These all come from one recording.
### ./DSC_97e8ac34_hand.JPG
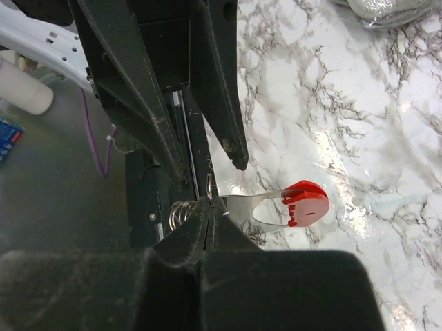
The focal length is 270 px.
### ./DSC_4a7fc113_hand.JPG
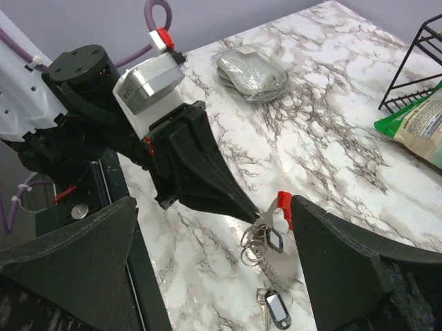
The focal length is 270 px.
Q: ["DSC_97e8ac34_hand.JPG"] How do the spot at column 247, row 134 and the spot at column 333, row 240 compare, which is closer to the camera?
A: The spot at column 333, row 240
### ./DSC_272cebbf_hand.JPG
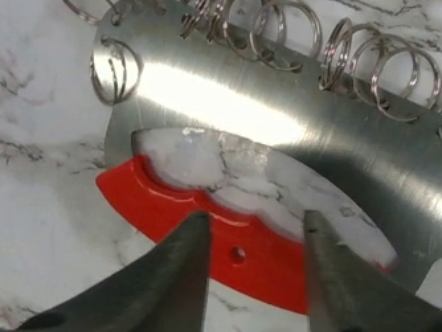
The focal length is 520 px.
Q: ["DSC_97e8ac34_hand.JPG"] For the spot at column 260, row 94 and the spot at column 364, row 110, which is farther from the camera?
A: The spot at column 260, row 94
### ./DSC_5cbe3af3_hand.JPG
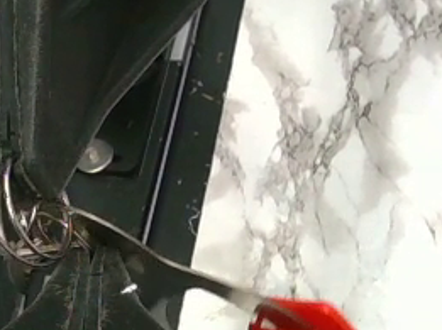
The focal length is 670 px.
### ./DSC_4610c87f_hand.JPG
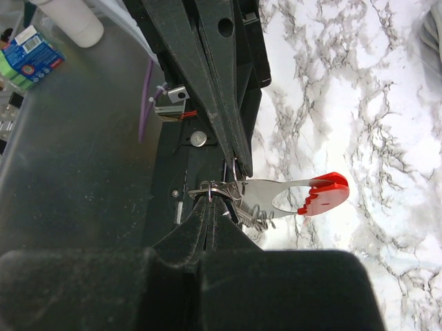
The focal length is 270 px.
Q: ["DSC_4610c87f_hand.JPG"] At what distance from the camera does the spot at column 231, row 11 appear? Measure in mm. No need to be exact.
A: 140 mm
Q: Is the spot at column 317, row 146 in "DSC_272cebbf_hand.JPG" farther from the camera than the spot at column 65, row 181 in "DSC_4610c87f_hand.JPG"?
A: No
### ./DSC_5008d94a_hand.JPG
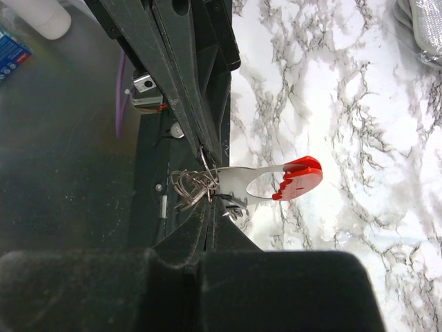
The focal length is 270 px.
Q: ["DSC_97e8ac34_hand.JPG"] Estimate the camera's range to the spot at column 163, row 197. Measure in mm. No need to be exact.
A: 440 mm
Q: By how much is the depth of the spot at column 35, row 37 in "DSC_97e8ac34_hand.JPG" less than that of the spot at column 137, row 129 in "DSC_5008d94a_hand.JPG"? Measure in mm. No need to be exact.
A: 136 mm
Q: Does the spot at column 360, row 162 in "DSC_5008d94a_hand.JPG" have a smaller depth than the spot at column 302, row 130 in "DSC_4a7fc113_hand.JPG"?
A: Yes
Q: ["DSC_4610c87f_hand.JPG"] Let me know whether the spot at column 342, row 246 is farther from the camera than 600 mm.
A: No
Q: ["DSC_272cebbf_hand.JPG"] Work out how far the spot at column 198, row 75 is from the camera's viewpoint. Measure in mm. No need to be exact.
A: 183 mm
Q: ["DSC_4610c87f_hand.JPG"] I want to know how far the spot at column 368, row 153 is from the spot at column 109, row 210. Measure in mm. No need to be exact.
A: 429 mm
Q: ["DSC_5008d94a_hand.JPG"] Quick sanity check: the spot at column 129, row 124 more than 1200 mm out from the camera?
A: No
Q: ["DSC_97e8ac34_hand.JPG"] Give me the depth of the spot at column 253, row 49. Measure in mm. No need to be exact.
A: 481 mm
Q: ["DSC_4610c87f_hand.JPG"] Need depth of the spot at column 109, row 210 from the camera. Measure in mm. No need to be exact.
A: 471 mm
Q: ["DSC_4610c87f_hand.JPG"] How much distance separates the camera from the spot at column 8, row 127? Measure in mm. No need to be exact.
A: 612 mm
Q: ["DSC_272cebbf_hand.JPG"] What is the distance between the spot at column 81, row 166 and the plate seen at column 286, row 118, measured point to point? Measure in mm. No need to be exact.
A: 85 mm
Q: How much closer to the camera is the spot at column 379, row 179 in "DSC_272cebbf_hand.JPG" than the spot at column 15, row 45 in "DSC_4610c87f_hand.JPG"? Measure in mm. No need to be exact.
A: 426 mm
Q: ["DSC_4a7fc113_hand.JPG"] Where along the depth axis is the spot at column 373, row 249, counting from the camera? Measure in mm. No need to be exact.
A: 74 mm
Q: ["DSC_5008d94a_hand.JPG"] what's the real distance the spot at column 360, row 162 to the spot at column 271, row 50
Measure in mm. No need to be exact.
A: 238 mm
